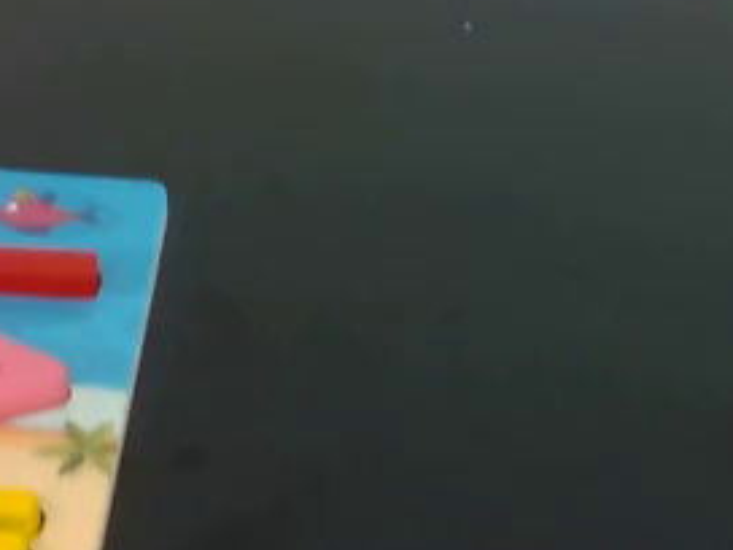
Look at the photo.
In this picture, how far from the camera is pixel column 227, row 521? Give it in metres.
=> roughly 0.327 metres
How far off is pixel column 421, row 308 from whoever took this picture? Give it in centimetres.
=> roughly 38.8 centimetres
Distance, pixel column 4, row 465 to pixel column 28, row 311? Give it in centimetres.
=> roughly 5.1 centimetres
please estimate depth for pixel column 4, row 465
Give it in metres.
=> roughly 0.331 metres
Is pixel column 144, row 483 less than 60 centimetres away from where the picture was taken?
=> yep
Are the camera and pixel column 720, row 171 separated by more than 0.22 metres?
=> yep
